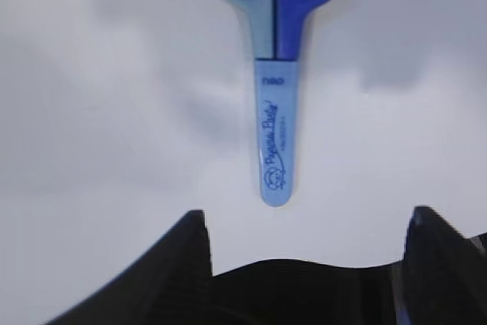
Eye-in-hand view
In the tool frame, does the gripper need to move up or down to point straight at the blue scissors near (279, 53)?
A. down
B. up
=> B.
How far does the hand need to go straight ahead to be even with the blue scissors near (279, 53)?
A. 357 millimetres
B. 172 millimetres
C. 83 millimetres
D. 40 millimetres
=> C.
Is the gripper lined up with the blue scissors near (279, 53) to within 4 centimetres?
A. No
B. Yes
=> B.
